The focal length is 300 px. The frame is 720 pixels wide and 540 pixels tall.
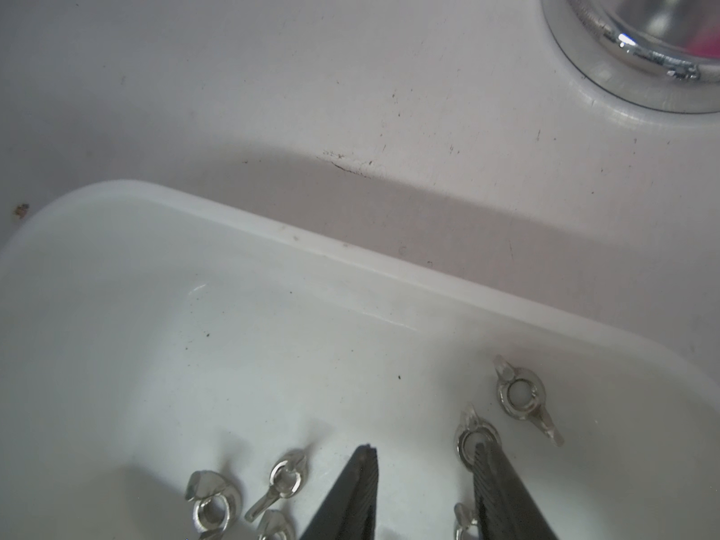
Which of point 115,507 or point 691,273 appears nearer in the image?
point 691,273

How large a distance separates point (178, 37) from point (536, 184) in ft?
0.753

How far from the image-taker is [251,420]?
147 mm

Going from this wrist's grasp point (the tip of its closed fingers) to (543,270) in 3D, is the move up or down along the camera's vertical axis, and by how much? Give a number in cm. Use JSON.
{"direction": "up", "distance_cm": 5.3}

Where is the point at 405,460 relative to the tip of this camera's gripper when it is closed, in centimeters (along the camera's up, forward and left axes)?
(-2.5, 3.7, -0.5)

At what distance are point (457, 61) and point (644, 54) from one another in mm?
85

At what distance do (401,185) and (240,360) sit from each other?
11.5 centimetres

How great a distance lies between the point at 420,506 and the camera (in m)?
0.123

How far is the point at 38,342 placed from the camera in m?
0.131

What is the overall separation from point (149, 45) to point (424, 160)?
0.189 m

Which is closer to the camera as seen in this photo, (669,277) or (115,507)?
(669,277)

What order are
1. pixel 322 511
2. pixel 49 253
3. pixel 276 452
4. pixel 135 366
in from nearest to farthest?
pixel 322 511, pixel 49 253, pixel 276 452, pixel 135 366

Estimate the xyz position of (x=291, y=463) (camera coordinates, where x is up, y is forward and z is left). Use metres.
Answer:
(-0.081, 0.138, 0.030)

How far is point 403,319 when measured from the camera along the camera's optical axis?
0.145m

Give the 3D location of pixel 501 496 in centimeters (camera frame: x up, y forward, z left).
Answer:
(-4.7, 6.2, -3.1)

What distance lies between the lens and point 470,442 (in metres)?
0.125

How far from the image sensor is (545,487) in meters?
0.115

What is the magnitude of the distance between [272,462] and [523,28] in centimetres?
24.5

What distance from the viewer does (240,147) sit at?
181 mm

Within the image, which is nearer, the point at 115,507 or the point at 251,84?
the point at 115,507

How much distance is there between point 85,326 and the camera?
14.8cm

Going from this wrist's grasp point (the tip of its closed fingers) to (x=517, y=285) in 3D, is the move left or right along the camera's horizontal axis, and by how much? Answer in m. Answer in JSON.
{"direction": "right", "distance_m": 0.061}

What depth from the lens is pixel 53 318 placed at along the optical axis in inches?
5.25

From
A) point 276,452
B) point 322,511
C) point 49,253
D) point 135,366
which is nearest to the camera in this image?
point 322,511

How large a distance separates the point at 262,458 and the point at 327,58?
0.201 metres

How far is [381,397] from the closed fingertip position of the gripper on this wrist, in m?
0.046

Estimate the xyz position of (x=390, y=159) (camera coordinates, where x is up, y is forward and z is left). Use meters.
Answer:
(0.055, 0.162, -0.017)
